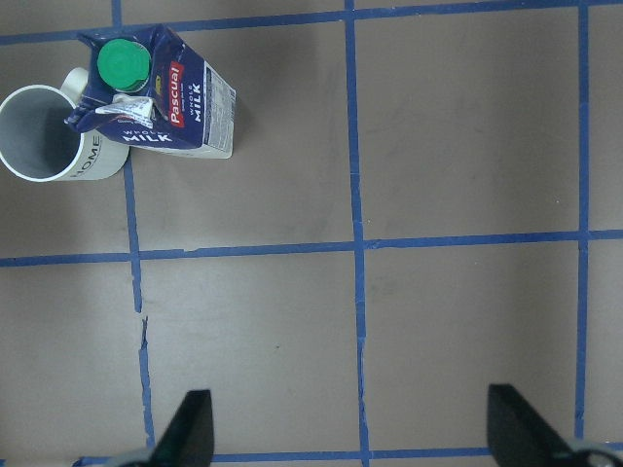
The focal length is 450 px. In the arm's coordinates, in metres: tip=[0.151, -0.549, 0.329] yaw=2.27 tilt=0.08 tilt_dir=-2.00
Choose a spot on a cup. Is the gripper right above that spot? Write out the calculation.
Cup: at (40, 148)
Going straight down, the gripper lands at: (337, 275)
Offset right in the picture ≈ -0.293 m
Offset up in the picture ≈ 0.139 m
Picture right, in the arm's axes = (cos(yaw), sin(yaw)) = (cos(2.27), sin(2.27)) = (-0.644, 0.765)
Picture up, in the arm's axes = (-sin(yaw), cos(yaw)) = (-0.765, -0.644)
Move = offset right * picture right + offset up * picture up = -0.293 * (-0.644, 0.765) + 0.139 * (-0.765, -0.644) = (0.082, -0.314) m
Goal = tip + move = (0.151, -0.549) + (0.082, -0.314) = (0.233, -0.863) m
Length of the move = sqrt(0.082^2 + (-0.314)^2) = 0.325 m
Lined up (within 0.02 m)? 0.325 >= 0.02, so no
